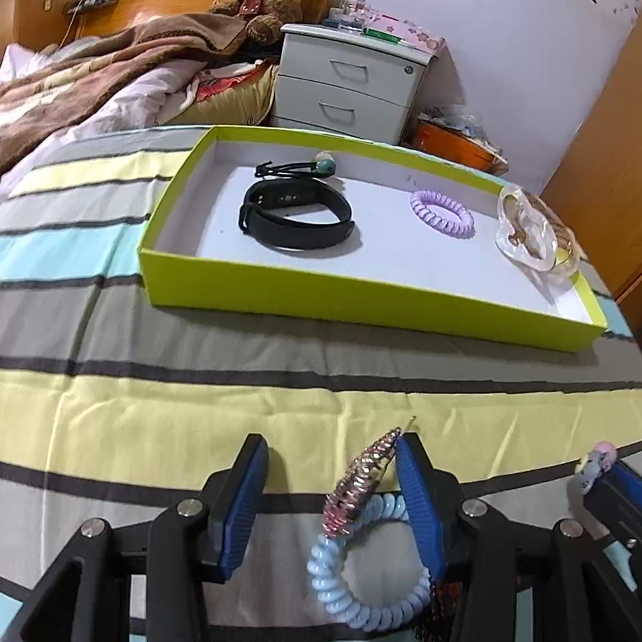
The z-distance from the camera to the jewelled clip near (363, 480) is 0.12 metres.
